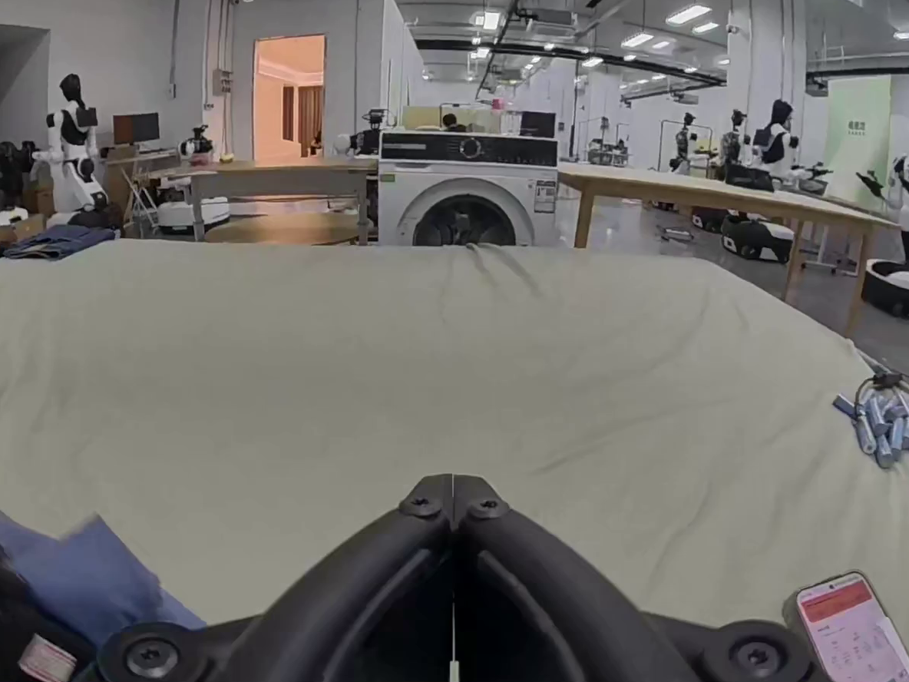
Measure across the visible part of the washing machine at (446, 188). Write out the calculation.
True size ≈ 57.9 cm
Edges: (378, 187), (556, 190)
Size in the image = sqrt((556 - 378)^2 + (190 - 187)^2) = 178 px
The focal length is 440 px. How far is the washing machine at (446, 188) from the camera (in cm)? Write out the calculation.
Distance from the camera = focal length * true size / size in the image = 440 * 57.9 / 178 = 143.1 cm
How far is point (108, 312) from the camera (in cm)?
56.3
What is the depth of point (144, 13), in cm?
415.5
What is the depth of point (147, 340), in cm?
49.1
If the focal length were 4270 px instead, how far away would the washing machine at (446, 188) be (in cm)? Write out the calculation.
Distance from the camera = focal length * true size / size in the image = 4270 * 57.9 / 178 = 1388.9 cm
